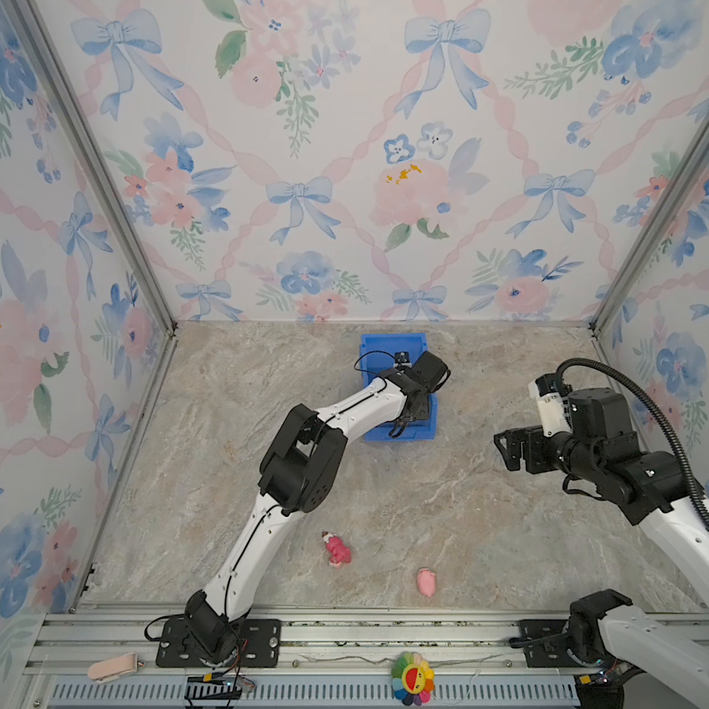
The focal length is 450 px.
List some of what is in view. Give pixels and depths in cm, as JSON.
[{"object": "pink strawberry toy", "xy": [338, 553], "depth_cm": 81.8}, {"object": "pink pig toy", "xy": [426, 579], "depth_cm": 80.8}]
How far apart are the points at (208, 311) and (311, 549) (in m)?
0.707
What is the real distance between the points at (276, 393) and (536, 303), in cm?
72.7
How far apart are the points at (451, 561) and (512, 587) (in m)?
0.115
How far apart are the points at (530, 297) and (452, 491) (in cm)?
58.5
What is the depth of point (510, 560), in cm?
84.7
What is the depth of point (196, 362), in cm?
114.4
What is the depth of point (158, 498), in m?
0.920
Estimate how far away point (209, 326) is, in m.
1.221
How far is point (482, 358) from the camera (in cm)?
115.6
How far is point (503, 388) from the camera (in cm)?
109.3
